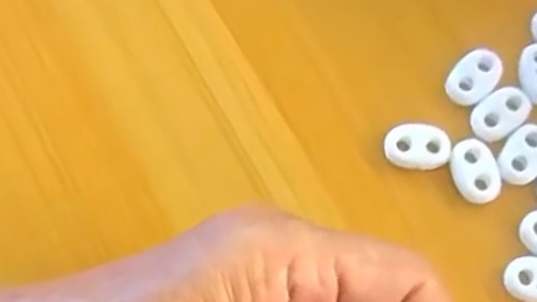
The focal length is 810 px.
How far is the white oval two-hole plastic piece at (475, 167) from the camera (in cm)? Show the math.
Opposite edges: (475, 138), (475, 204)
True size ~ 2.3 cm
Size in pixels = 204 - 138 = 66 px
Depth = focal length * true size / size in pixels = 810 * 2.3 / 66 = 28.2 cm
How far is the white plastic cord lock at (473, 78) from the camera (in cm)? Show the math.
Opposite edges: (448, 97), (499, 56)
True size ~ 2.3 cm
Size in pixels = sqrt((499 - 448)**2 + (97 - 56)**2) = 65 px
Depth = focal length * true size / size in pixels = 810 * 2.3 / 65 = 28.7 cm
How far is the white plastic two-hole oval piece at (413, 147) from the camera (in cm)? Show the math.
Opposite edges: (382, 146), (452, 146)
True size ~ 2.4 cm
Size in pixels = 452 - 382 = 70 px
Depth = focal length * true size / size in pixels = 810 * 2.4 / 70 = 27.8 cm
